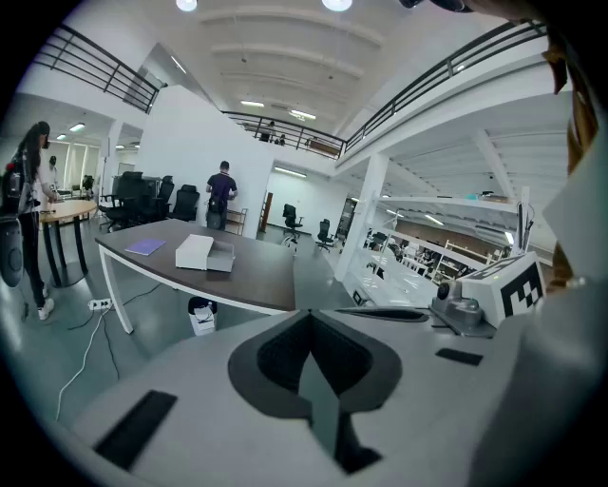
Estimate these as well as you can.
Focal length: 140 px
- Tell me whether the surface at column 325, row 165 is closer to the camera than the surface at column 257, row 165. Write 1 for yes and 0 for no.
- 0
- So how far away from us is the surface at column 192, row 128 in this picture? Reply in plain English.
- Roughly 2.25 m.
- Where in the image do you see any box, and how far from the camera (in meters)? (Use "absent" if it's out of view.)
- column 195, row 252, 0.56 m
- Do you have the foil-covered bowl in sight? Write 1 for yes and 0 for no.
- 0
